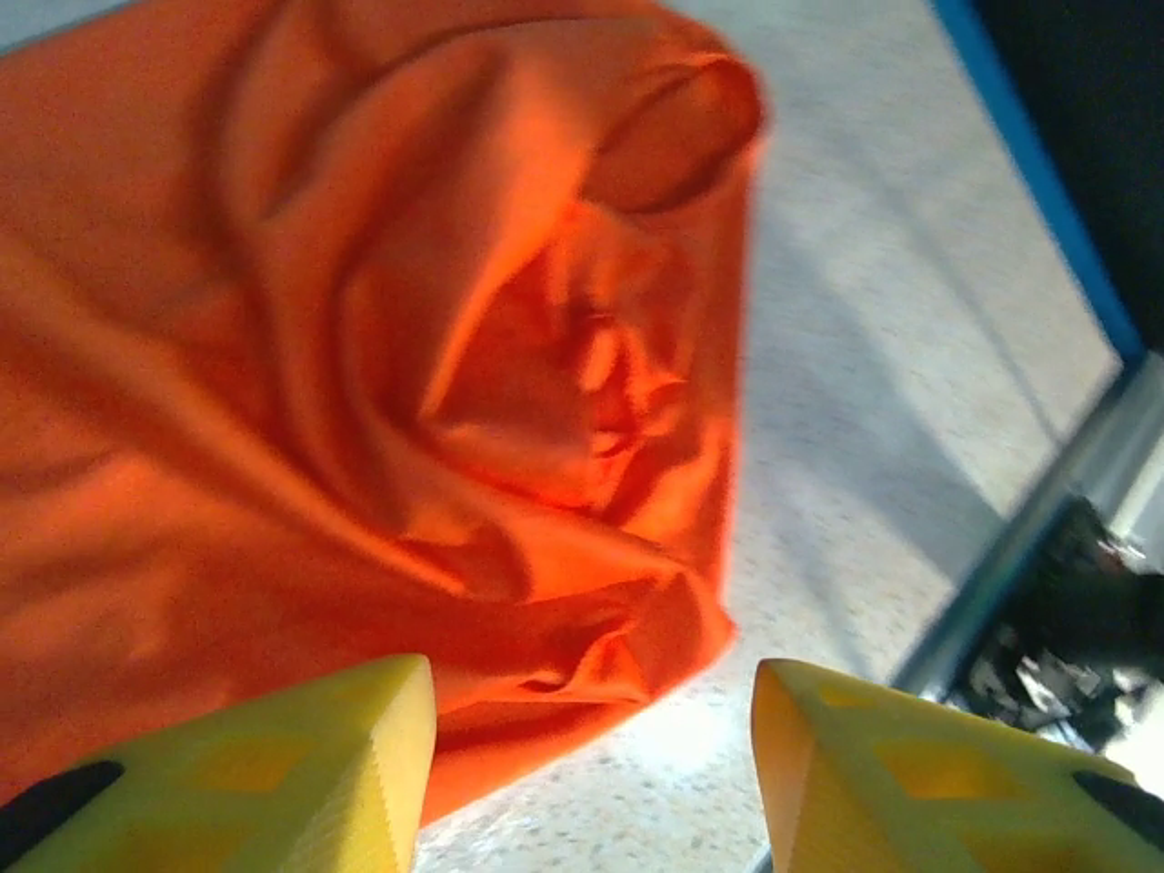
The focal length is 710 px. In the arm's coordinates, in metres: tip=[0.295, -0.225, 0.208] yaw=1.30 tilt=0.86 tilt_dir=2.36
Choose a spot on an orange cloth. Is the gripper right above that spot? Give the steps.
Orange cloth: at (373, 277)
Going straight down, the gripper lands at: (337, 642)
Gap right in the image: about -0.004 m
Gap up in the image: about 0.127 m
Image right, in the arm's axes = (cos(yaw), sin(yaw)) = (cos(1.30), sin(1.30)) = (0.267, 0.964)
Image up, in the arm's axes = (-sin(yaw), cos(yaw)) = (-0.964, 0.267)
Move = gap right * image right + gap up * image up = -0.004 * (0.267, 0.964) + 0.127 * (-0.964, 0.267) = (-0.123, 0.030) m
New position = tip + move = (0.295, -0.225) + (-0.123, 0.030) = (0.172, -0.195) m
Distance to move = sqrt((-0.123)^2 + 0.030^2) = 0.127 m
Lined up (within 0.02 m)? 0.127 >= 0.02, so no
